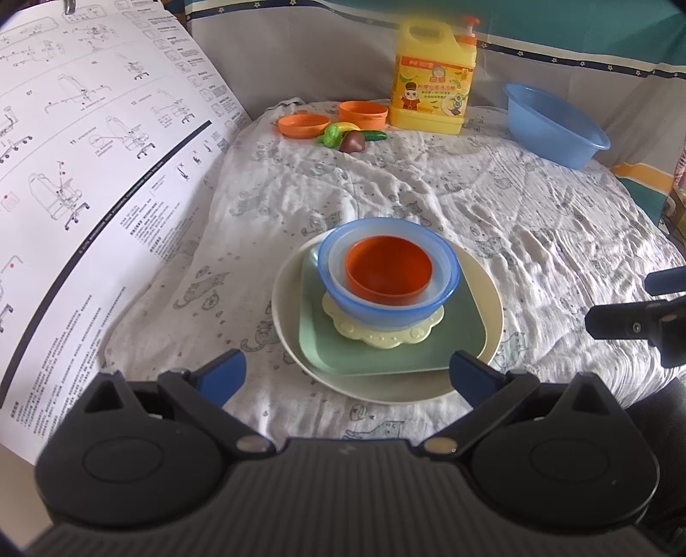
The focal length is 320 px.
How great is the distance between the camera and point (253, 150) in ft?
1.55

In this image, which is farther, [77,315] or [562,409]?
[77,315]

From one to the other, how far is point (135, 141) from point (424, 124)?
0.50 m

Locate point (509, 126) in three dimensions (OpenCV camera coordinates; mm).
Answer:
(366, -333, 588)

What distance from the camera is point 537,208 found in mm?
408

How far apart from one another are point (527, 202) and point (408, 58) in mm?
326

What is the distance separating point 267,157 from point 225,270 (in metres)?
0.24

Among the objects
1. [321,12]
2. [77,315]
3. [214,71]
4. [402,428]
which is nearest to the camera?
[402,428]

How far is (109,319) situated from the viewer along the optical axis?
9.97 inches

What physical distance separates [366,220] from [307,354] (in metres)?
0.12

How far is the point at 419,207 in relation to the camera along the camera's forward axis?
0.37 metres

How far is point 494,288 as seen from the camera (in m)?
0.26

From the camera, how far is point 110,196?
28.8 centimetres

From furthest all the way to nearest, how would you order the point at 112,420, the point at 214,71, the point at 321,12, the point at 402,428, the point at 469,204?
the point at 214,71 → the point at 321,12 → the point at 469,204 → the point at 402,428 → the point at 112,420

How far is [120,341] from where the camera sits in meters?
0.24

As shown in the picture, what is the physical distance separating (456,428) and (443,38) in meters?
0.61

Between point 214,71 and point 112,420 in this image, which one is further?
point 214,71

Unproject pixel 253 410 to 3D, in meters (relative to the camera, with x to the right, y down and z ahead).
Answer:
(-0.062, 0.090, 0.194)

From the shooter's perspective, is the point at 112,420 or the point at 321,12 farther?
the point at 321,12

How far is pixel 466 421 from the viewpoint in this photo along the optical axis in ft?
0.23

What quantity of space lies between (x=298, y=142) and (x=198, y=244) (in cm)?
24.6

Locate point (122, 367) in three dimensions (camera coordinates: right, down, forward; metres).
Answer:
(-0.200, 0.083, 0.225)

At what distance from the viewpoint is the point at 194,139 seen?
1.476 ft
